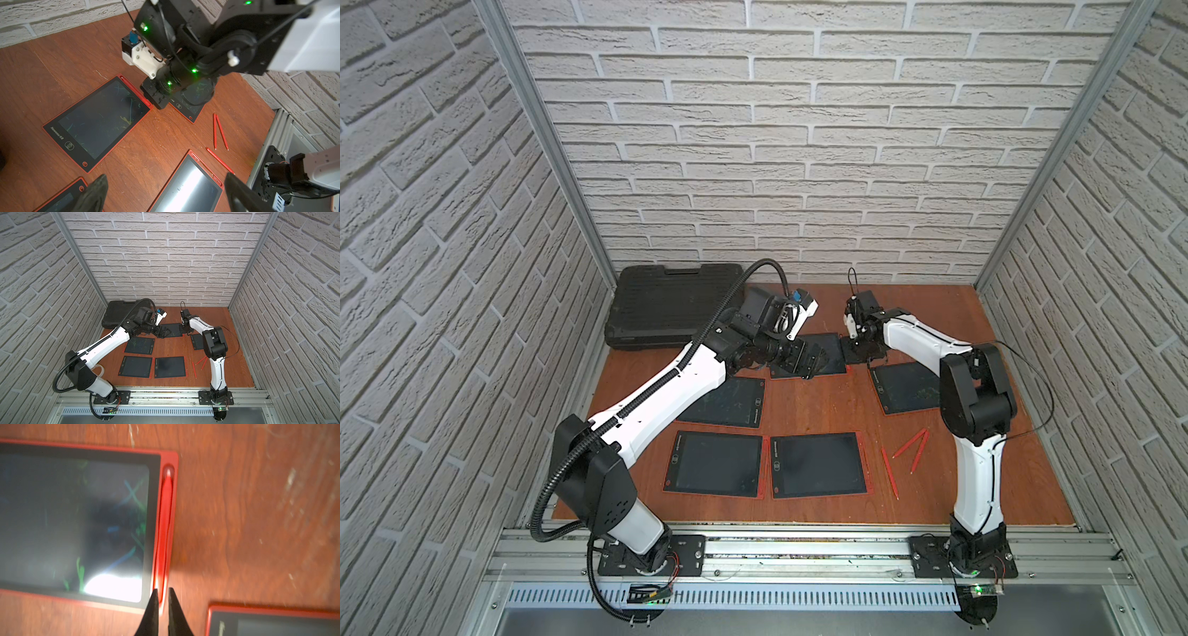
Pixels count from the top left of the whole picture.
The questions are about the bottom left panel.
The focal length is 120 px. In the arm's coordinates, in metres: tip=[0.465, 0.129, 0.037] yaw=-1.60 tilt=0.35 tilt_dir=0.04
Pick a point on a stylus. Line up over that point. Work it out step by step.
Stylus: pixel (164, 515)
Spot straight below the gripper: (166, 583)
Error right in the picture ≈ -0.003 m
Error up in the picture ≈ 0.060 m
Picture right, in the arm's axes = (cos(yaw), sin(yaw)) = (cos(-1.60), sin(-1.60)) = (-0.029, -1.000)
Picture up, in the arm's axes = (-sin(yaw), cos(yaw)) = (1.000, -0.029)
Move = error right × picture right + error up × picture up = -0.003 × (-0.029, -1.000) + 0.060 × (1.000, -0.029) = (0.060, 0.001) m
New position = tip + move = (0.465, 0.129) + (0.060, 0.001) = (0.525, 0.130) m
Length of the move = √(0.060² + 0.001²) = 0.060 m
Lined up before moving (within 0.02 m)? 0.060 ≥ 0.02, so no
